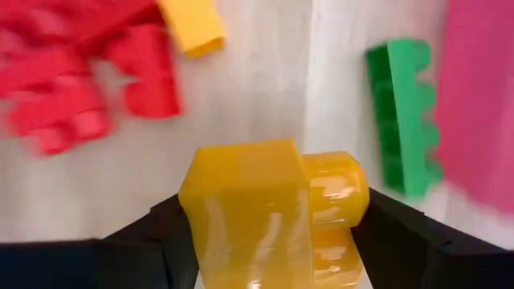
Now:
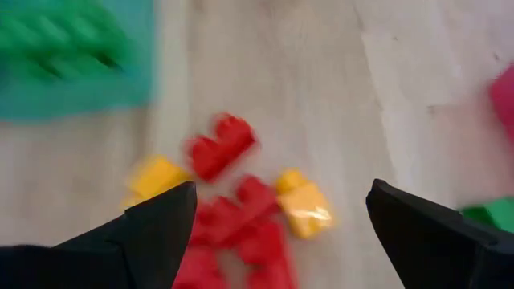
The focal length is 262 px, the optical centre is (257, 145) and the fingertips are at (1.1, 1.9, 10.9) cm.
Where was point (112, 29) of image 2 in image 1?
out of view
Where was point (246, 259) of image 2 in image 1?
[116, 66]
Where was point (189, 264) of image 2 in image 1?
[41, 62]
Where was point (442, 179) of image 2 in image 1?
[361, 14]
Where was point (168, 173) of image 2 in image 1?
out of view
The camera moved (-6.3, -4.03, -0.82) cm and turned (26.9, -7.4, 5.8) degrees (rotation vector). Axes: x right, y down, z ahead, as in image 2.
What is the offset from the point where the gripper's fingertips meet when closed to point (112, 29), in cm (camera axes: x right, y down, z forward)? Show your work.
Same point in image 1: out of view, so can't triangulate
Estimated depth ≈ 25.2 cm
Right of the camera ≈ -14.1 cm
Down from the camera ≈ -11.3 cm
Offset = (right, down, depth) − fingertips = (-14.1, -11.3, 25.2) − (1.1, 1.9, 10.9) = (-15.2, -13.2, 14.3) cm
Between the fingers? no
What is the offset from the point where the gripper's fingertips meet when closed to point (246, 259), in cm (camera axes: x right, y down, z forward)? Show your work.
Same point in image 1: (116, 66)
Lens distortion: small
Without the rotation = (116, 66) rotated by (-26.9, 7.4, -5.8) degrees = (159, 205)
Parallax in x = 159 − 246 = -87 px
Pixels from centre = 159 − 257 = -98 px
Depth = (focal length × move right − pixels from centre × move ahead) ÷ parallax = (262 × (-6.3) − (-98) × (-0.82)) ÷ (-87) = (-1650.6 − 80.36) ÷ (-87) = -1730.96 ÷ (-87) = 19.9 cm
Right of the camera = (x − centre x) × depth ÷ focal length = (246 − 257) × 19.9 ÷ 262 = -0.8 cm
Down from the camera = (y − centre y) × depth ÷ focal length = (259 − 145) × 19.9 ÷ 262 = 8.7 cm
Offset = (right, down, depth) − fingertips = (-0.8, 8.7, 19.9) − (1.1, 1.9, 10.9) = (-1.9, 6.8, 9.0) cm
Between the fingers? no
